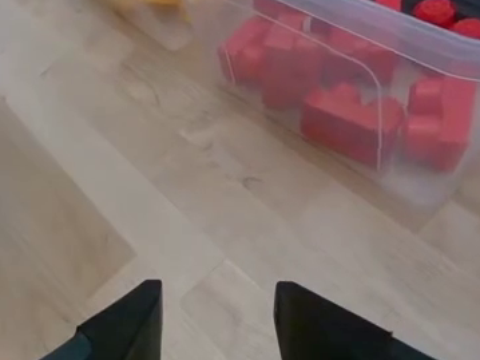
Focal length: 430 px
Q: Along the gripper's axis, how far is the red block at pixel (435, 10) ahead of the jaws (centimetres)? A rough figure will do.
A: 25 cm
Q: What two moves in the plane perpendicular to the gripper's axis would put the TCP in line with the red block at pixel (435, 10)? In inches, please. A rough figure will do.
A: right 7 in, up 4 in
